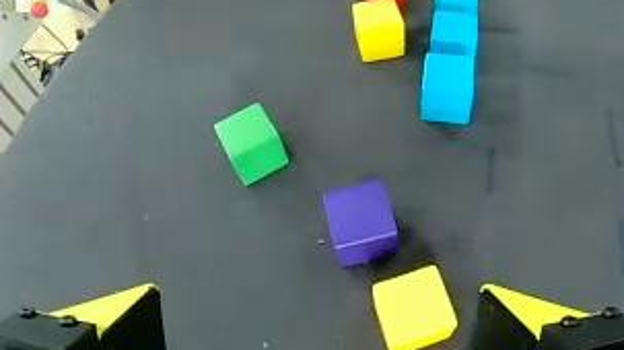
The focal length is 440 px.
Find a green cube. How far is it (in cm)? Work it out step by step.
Position in the image: (254, 149)
Endpoints: (237, 114), (267, 173)
Apparent span = sqrt((267 - 237)^2 + (173 - 114)^2) = 66 px
Physical span ≈ 3.8 cm
Distance from the camera = focal length * physical span / apparent span = 440 * 3.8 / 66 = 25.3 cm
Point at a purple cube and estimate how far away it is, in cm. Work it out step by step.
Position in the image: (365, 231)
Endpoints: (351, 188), (371, 259)
Apparent span = sqrt((371 - 351)^2 + (259 - 188)^2) = 74 px
Physical span ≈ 3.6 cm
Distance from the camera = focal length * physical span / apparent span = 440 * 3.6 / 74 = 21.4 cm
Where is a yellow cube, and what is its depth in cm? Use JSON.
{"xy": [414, 309], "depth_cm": 17.1}
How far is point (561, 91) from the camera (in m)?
0.265
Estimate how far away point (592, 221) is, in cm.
21.0
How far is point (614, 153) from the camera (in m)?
0.231
